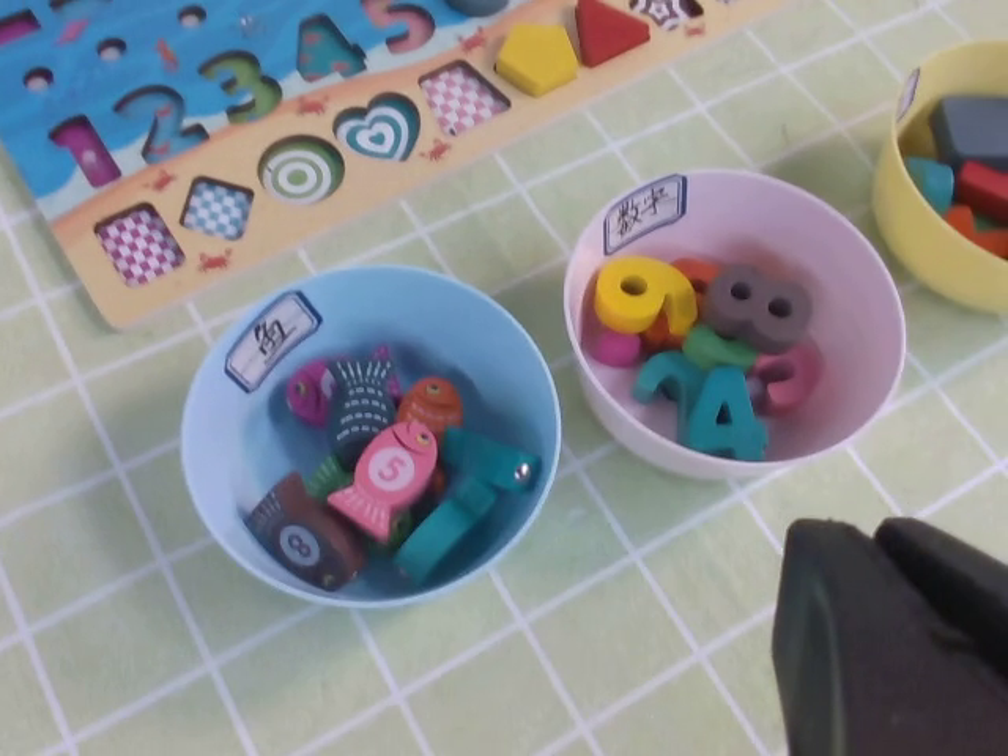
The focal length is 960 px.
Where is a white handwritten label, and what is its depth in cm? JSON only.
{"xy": [289, 322], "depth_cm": 33.3}
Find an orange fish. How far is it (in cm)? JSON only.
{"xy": [432, 402], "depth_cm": 34.2}
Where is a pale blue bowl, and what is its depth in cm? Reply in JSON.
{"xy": [443, 326], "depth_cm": 34.4}
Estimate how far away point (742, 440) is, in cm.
34.3
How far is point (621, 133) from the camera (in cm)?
42.0
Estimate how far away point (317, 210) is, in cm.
39.2
